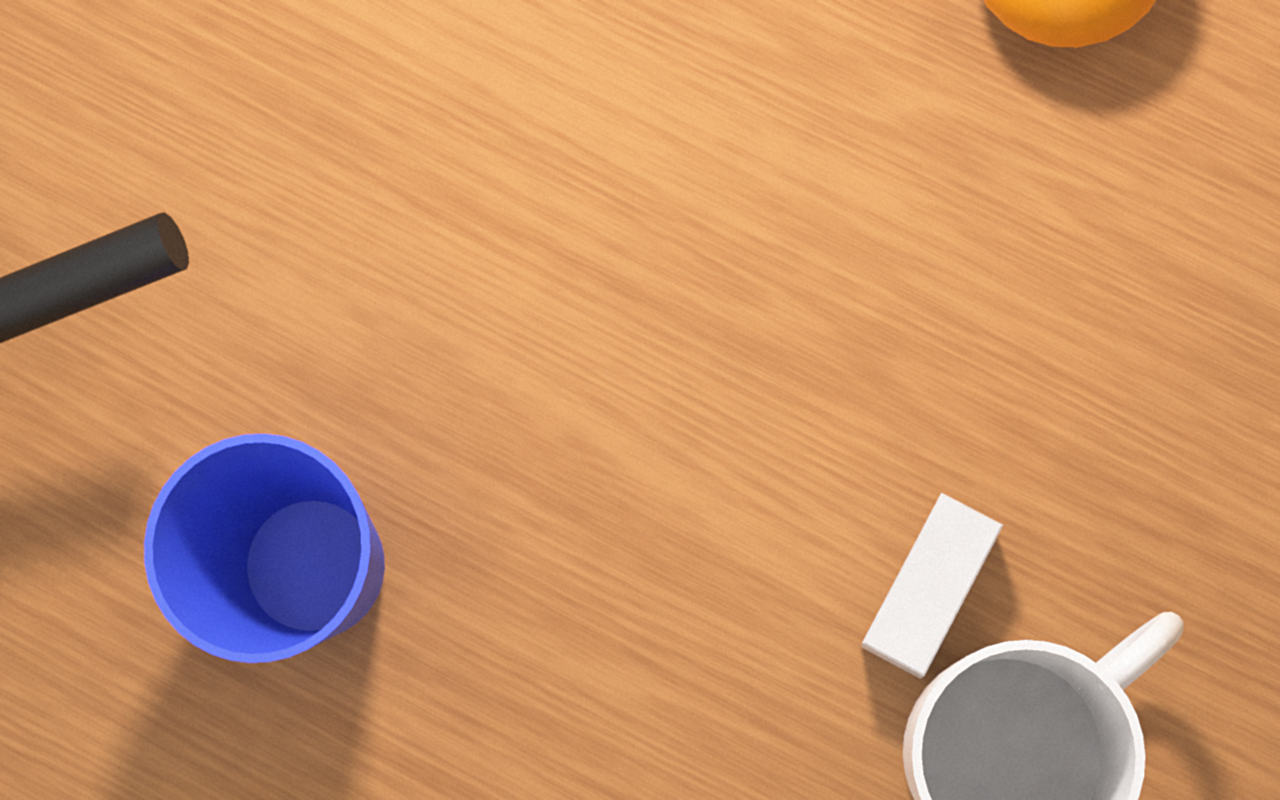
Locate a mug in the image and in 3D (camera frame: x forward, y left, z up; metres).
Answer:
(1034,722), at (0.957, -0.148, -0.121)

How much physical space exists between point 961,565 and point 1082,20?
0.676ft

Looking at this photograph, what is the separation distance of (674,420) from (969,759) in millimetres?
171

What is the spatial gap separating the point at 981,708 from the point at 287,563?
0.890 feet

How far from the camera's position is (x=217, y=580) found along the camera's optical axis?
95.2 cm

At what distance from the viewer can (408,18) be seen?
3.330 ft

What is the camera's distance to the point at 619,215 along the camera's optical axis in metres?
0.998

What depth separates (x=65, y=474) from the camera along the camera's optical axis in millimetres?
1001

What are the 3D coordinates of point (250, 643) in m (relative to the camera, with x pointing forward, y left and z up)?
(0.916, 0.140, -0.087)

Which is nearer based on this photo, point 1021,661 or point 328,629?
point 328,629

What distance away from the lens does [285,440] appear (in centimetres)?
89.5

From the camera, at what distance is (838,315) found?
0.987 m

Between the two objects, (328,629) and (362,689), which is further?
(362,689)

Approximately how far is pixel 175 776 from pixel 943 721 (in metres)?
0.295

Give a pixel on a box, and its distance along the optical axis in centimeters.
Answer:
(931, 586), 93.2 centimeters

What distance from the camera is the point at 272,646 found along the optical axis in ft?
2.998

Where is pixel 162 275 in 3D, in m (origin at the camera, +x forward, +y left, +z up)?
(0.889, 0.167, 0.043)

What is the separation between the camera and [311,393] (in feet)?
3.274
